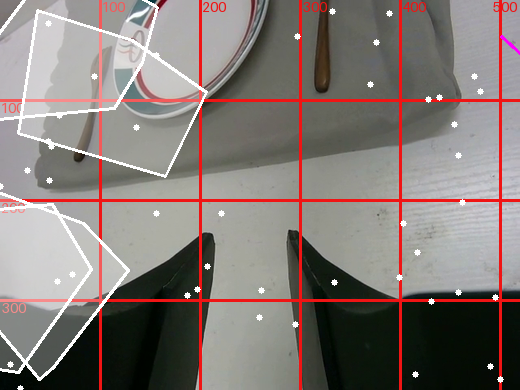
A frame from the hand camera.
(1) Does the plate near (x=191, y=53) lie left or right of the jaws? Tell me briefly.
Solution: I'm going with left.
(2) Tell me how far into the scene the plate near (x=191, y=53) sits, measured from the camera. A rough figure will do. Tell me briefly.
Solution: The depth is 324 mm.
